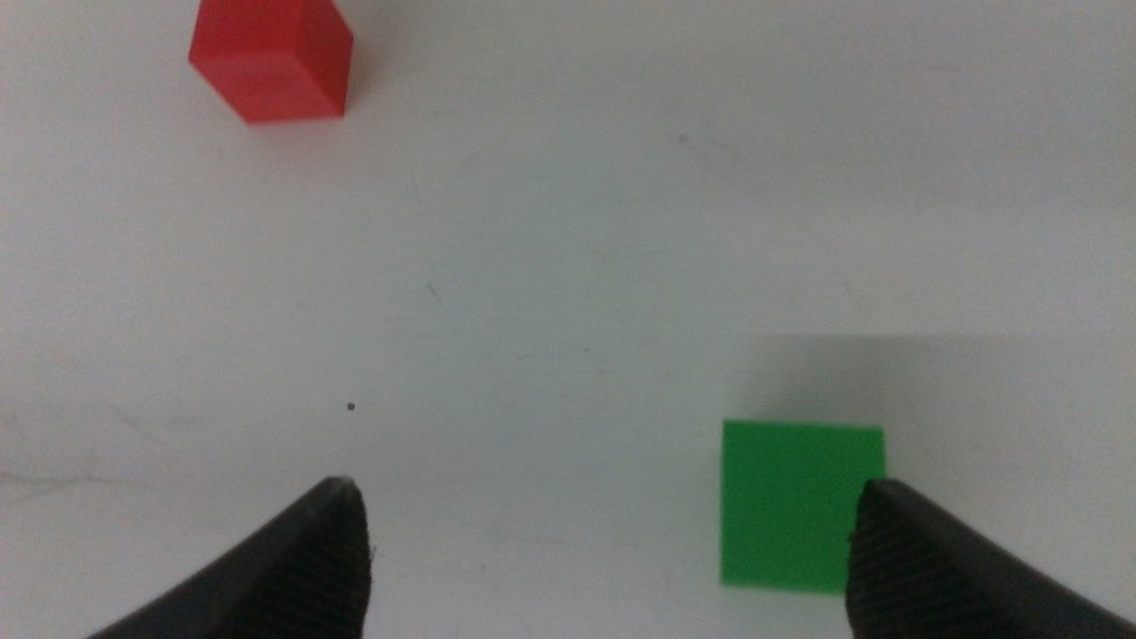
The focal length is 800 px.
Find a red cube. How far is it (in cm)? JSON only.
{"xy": [268, 57], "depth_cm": 34.2}
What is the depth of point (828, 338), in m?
0.318
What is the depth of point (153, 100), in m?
0.397
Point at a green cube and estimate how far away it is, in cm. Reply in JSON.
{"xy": [801, 503], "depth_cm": 25.5}
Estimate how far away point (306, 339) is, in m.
0.350
